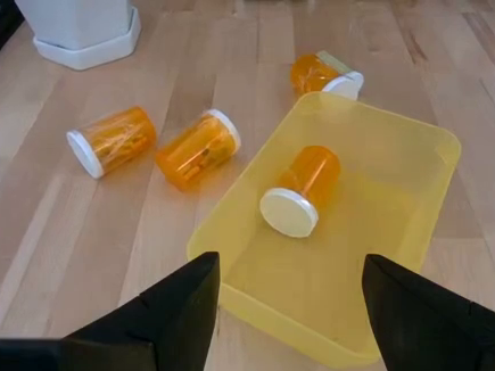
Quick one: is the white cap near column 290, row 214 under 2 cm wide? Answer yes or no.

No

What distance separates the yellow bin from the camera (centimeters)? Reply in plain English.

Its depth is about 28 cm.

